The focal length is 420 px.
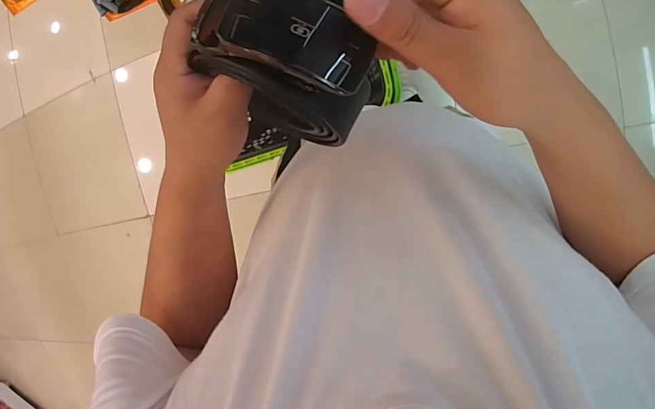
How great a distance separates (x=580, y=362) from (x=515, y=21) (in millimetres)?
161

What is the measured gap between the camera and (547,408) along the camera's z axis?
14.9cm

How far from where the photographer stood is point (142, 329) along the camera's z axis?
0.285 meters

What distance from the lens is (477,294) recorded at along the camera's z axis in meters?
0.202

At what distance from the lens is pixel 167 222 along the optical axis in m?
0.302

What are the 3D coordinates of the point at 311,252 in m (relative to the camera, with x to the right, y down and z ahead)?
(-0.010, 0.029, 0.255)

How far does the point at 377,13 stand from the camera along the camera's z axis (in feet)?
0.531

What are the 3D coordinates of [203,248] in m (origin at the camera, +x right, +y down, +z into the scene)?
(-0.097, 0.035, 0.317)

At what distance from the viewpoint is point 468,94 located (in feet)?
0.582

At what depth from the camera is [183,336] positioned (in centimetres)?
33.6

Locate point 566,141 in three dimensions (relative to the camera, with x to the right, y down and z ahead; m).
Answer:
(0.127, -0.033, 0.195)

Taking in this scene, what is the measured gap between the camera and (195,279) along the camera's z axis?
1.060 ft

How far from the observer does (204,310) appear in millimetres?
339
